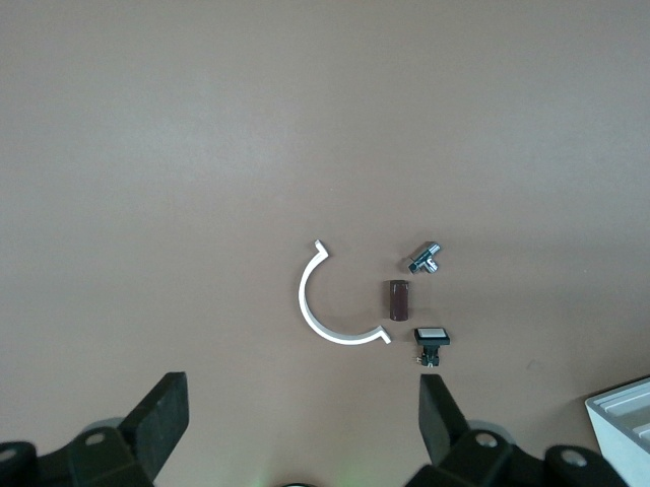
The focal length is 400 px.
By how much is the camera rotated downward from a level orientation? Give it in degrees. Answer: 81
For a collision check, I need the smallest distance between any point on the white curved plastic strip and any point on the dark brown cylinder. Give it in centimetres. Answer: 2.1
